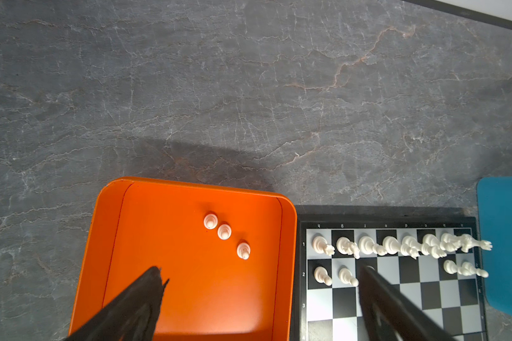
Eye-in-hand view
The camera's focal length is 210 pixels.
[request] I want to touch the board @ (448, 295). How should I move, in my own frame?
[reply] 25.3 cm to the right, then 19.5 cm down, then 10.9 cm forward
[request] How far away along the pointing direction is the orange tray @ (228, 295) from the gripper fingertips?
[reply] 8.6 cm
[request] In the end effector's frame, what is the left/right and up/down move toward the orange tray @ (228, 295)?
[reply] 3.5 cm to the left, then 15.1 cm down
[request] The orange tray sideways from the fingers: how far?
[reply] 3.5 cm to the left
